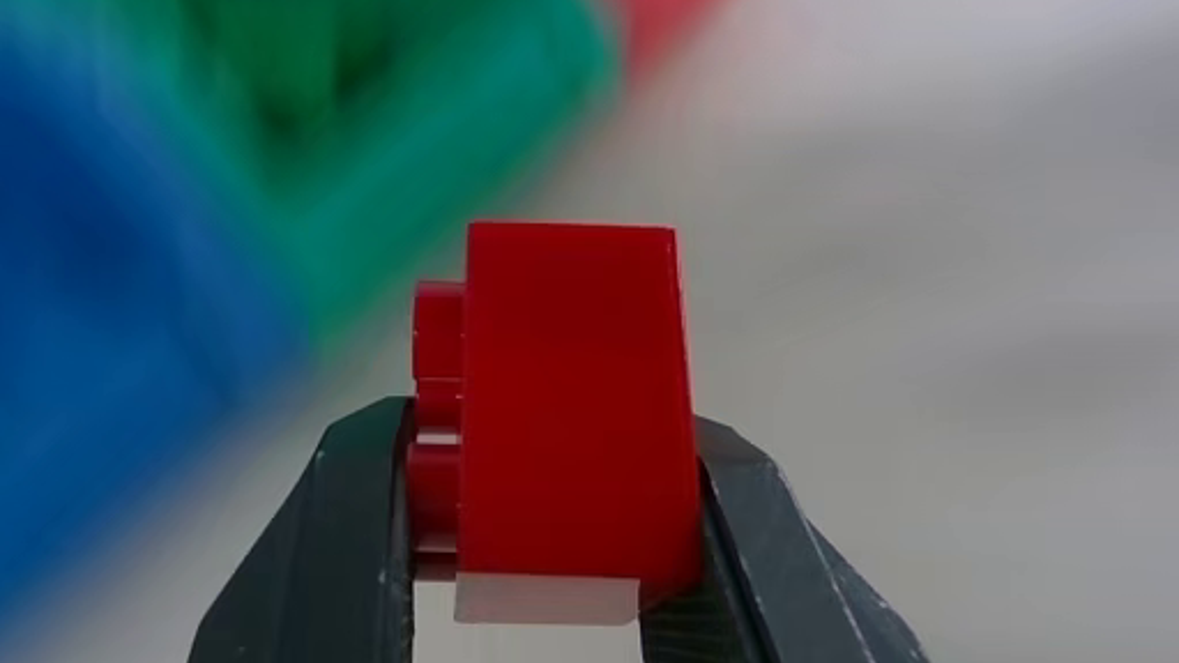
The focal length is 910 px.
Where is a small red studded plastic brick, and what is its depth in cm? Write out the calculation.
Position in the image: (569, 401)
Edge pixels: (553, 224), (553, 622)
Size in the image = 622 − 224 = 398 px
Real size ≈ 3.6 cm
Distance = focal length × real size ÷ size in the image = 910 × 3.6 ÷ 398 = 8.2 cm
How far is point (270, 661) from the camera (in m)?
0.062
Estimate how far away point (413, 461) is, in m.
0.078
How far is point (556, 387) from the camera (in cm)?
7.7
